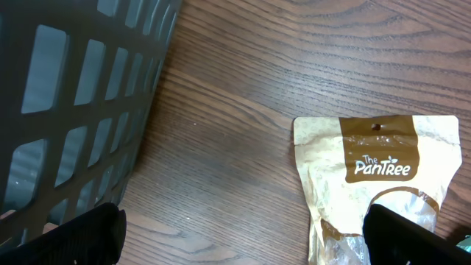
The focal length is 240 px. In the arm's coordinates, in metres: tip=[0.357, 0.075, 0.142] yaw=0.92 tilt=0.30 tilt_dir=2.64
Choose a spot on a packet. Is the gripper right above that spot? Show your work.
Packet: at (383, 160)
Going straight down, the gripper lands at: (242, 142)
Error right in the image ≈ 0.139 m
Error up in the image ≈ -0.015 m
Image right, in the arm's axes = (cos(yaw), sin(yaw)) = (cos(0.92), sin(0.92)) = (0.606, 0.796)
Image up, in the arm's axes = (-sin(yaw), cos(yaw)) = (-0.796, 0.606)
Move = error right * image right + error up * image up = 0.139 * (0.606, 0.796) + (-0.015) * (-0.796, 0.606) = (0.096, 0.102) m
Target = tip + move = (0.357, 0.075) + (0.096, 0.102) = (0.453, 0.177) m
Distance to move = sqrt(0.096^2 + 0.102^2) = 0.140 m
Lined up (within 0.02 m)? 0.140 >= 0.02, so no
